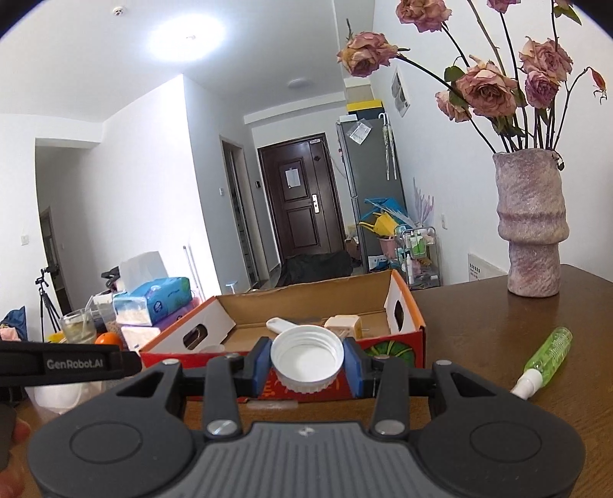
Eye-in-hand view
Query: Find which of the surface at (386, 237) and the surface at (415, 71) lies farther from the camera. Use a full sentence.
Result: As for the surface at (386, 237) and the surface at (415, 71), the farther away is the surface at (386, 237).
Query: Find the distance between the surface at (506, 277) and the camera. Use a full sentence.
Result: Seen from the camera, the surface at (506, 277) lies at a depth of 47.5 cm.
Query: Using depth, how far is the surface at (386, 237) from the surface at (331, 285)? Use a full sentence.
Result: The Euclidean distance from the surface at (386, 237) to the surface at (331, 285) measures 216.4 cm.
Query: From the camera, how far is the surface at (387, 244)? Use a full sentence.
Result: The range from the camera to the surface at (387, 244) is 249.2 cm.
Query: The surface at (413, 316) — depth? Use a full sentence.
Result: The surface at (413, 316) has a depth from the camera of 26.7 cm.
